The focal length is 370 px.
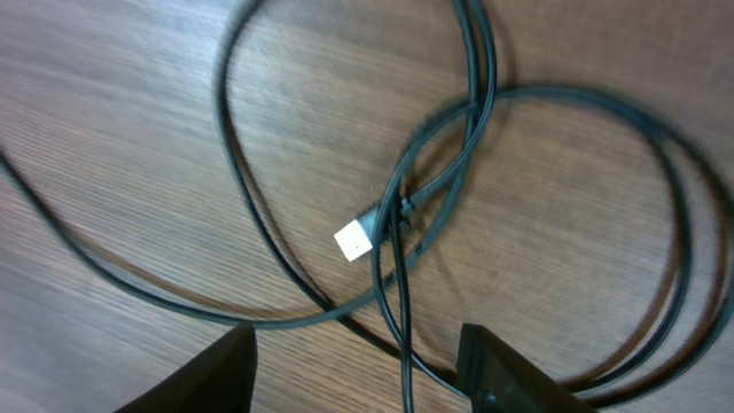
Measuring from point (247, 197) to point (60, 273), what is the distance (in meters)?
0.12

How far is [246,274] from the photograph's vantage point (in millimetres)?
170

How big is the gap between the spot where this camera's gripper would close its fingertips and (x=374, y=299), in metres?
0.07

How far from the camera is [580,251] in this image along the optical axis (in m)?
0.14

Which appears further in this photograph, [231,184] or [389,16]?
[231,184]

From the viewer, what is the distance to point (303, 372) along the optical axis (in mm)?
173

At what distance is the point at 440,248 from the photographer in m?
0.15

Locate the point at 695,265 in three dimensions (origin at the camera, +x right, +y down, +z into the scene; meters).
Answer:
(0.120, 0.022, 0.133)

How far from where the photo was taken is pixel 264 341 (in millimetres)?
174

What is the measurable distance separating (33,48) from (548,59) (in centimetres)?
22.4

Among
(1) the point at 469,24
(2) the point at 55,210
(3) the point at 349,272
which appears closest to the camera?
(1) the point at 469,24

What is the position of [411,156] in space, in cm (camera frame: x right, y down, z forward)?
(1.9, -1.9, 14.4)

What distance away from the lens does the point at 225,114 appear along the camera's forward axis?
15.8cm

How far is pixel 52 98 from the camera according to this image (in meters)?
0.17

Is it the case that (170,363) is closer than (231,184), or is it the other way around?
(231,184)

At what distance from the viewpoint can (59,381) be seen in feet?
0.67

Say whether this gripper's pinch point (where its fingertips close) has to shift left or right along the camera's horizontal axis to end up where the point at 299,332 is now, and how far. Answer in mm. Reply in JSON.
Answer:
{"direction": "left", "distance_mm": 29}

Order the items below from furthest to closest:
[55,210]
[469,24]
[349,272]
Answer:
[55,210] > [349,272] > [469,24]

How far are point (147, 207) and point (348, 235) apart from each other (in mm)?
98

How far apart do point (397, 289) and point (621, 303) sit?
0.09 metres

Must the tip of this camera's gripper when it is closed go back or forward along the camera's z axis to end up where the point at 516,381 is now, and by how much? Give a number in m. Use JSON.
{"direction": "back", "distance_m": 0.030}

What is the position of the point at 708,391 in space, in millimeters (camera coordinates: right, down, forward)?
(130, 70, 140)

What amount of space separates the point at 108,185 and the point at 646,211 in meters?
0.23

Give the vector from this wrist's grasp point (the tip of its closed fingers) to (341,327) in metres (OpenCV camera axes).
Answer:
(-0.010, 0.019, 0.070)

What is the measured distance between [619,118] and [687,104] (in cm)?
2.1

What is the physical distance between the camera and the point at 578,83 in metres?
0.13

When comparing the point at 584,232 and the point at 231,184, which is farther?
the point at 231,184
